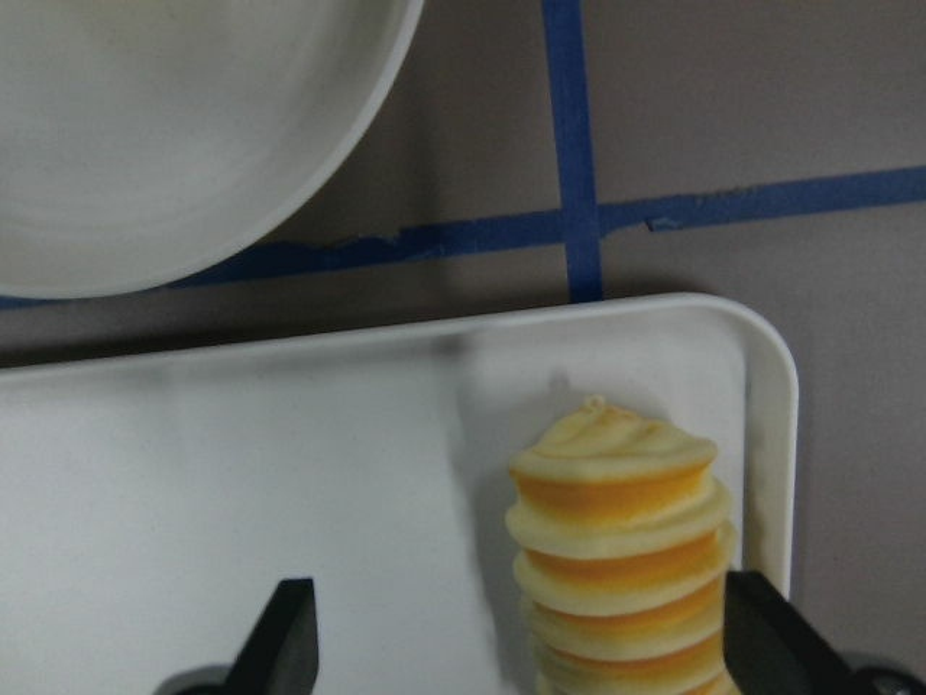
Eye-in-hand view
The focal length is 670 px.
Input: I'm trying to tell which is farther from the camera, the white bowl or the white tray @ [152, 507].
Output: white tray
